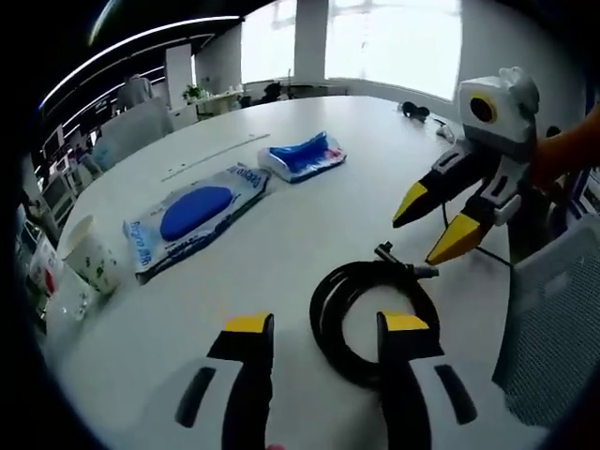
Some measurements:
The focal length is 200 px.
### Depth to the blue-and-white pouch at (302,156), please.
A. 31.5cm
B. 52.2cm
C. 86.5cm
A.

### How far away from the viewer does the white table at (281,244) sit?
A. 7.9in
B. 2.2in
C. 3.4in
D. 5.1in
A.

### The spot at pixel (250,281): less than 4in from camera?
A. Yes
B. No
B.

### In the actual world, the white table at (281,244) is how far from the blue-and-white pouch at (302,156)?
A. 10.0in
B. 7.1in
B.

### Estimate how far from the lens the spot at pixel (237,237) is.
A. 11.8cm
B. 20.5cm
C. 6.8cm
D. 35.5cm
B.

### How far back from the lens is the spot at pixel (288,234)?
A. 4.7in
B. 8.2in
B.

